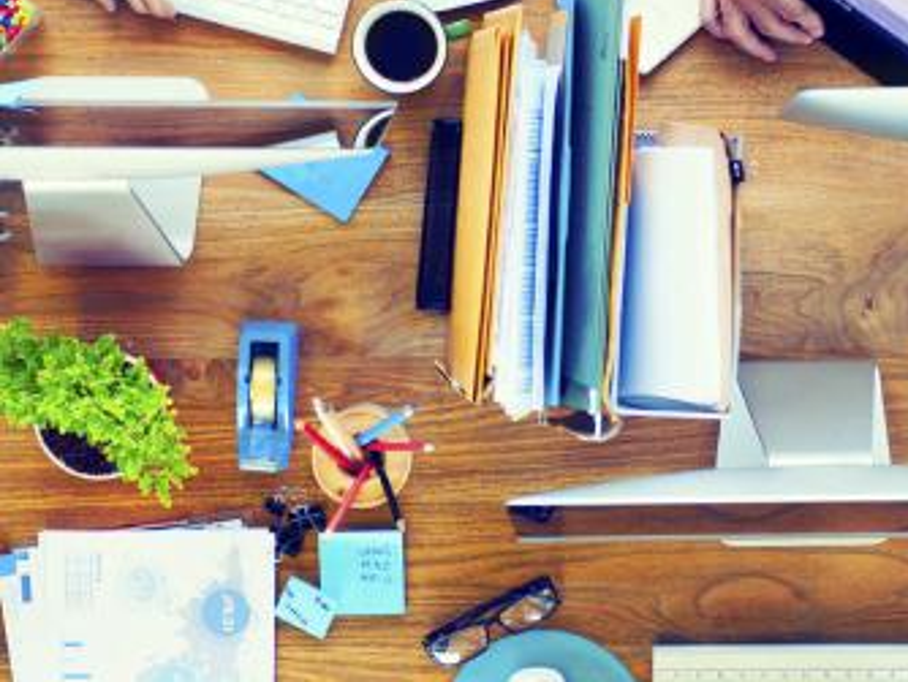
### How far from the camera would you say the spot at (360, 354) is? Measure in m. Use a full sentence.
In this image, the depth of the spot at (360, 354) is roughly 2.01 meters.

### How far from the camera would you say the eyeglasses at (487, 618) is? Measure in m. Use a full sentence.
In this image, the depth of the eyeglasses at (487, 618) is roughly 2.00 meters.

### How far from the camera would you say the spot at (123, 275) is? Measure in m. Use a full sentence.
In this image, the depth of the spot at (123, 275) is roughly 2.00 meters.

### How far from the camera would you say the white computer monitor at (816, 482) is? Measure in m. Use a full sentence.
In this image, the depth of the white computer monitor at (816, 482) is roughly 1.81 meters.

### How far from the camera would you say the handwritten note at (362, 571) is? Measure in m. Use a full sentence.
In this image, the depth of the handwritten note at (362, 571) is roughly 1.99 meters.

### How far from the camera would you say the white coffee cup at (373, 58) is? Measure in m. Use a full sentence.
In this image, the depth of the white coffee cup at (373, 58) is roughly 1.97 meters.

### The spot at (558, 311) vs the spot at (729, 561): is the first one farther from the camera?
nope

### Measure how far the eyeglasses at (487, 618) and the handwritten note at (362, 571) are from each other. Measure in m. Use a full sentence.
As the crow flies, the eyeglasses at (487, 618) to the handwritten note at (362, 571) is 0.12 meters.

